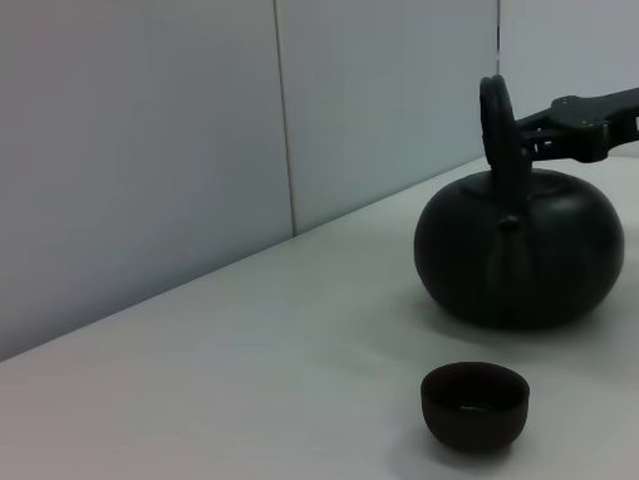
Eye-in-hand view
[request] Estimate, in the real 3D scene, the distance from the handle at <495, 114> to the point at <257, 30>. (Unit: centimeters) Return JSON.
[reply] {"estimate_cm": 26.4}
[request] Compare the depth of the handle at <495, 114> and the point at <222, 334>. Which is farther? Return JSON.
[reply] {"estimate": "point at <222, 334>"}
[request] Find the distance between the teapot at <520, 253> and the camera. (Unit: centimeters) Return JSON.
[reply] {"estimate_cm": 43.9}
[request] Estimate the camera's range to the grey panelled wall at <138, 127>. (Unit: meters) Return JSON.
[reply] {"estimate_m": 0.564}
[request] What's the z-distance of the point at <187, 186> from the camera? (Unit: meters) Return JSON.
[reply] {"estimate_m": 0.607}
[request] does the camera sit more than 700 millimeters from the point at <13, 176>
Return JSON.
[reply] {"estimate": false}
